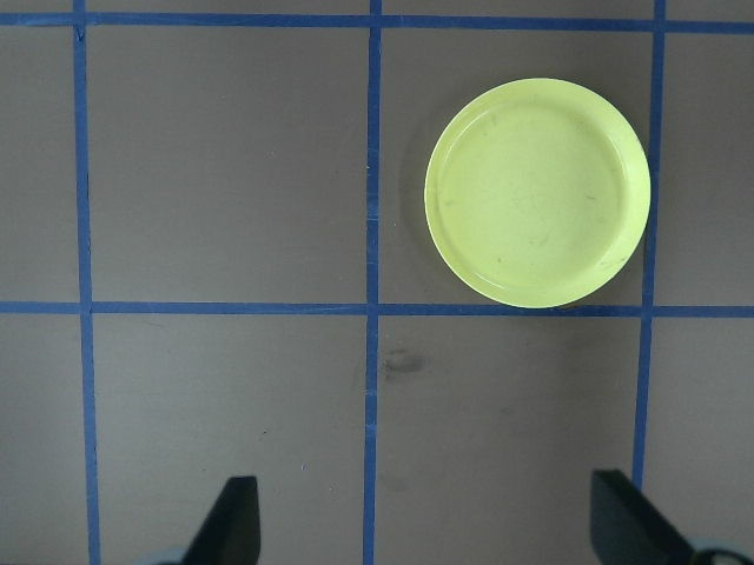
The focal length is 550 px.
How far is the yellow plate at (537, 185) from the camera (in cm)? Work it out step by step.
True size ≈ 18.6 cm
Edges: (537, 79), (537, 306)
Size in pixels = 306 - 79 = 227 px
Depth = focal length · true size / size in pixels = 550 · 18.6 / 227 = 45.1 cm
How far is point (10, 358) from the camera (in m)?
0.468
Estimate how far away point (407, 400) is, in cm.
47.7
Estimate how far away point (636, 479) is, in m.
0.486
